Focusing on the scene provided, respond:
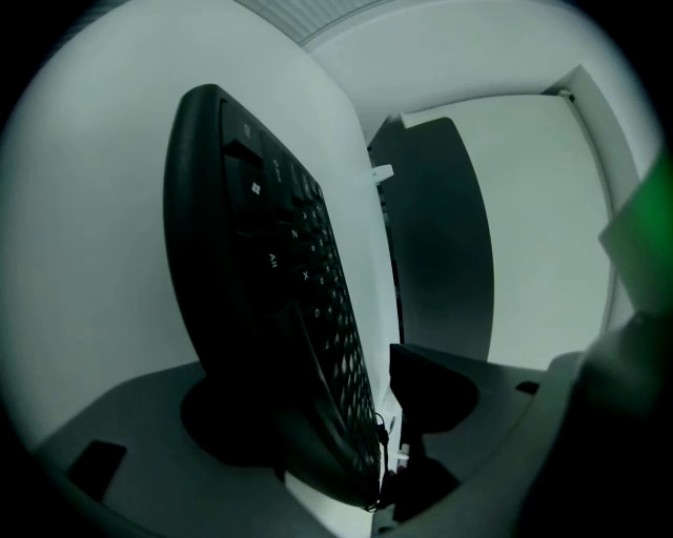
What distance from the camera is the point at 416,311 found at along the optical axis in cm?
39.3

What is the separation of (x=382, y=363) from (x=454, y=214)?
370 millimetres

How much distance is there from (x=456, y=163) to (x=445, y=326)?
0.408 metres

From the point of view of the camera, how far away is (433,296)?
365 mm

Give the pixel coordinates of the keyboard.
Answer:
(274, 263)

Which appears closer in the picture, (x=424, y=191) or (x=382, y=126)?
(x=424, y=191)

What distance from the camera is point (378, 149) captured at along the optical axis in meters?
0.380

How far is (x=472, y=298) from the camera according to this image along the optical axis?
1.022ft

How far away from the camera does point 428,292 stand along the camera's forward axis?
0.371m

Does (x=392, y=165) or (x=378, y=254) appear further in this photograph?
(x=392, y=165)

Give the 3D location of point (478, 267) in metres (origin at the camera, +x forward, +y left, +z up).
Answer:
(0.297, -0.328, 0.004)

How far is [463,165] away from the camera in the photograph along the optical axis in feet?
0.906

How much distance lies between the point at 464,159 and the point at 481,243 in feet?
0.672

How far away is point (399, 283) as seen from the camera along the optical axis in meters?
0.413

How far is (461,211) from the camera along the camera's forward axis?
11.89 inches

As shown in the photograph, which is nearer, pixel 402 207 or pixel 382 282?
pixel 382 282

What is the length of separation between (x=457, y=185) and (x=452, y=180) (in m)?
0.018

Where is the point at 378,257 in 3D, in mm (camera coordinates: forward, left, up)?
(321, -84, 23)
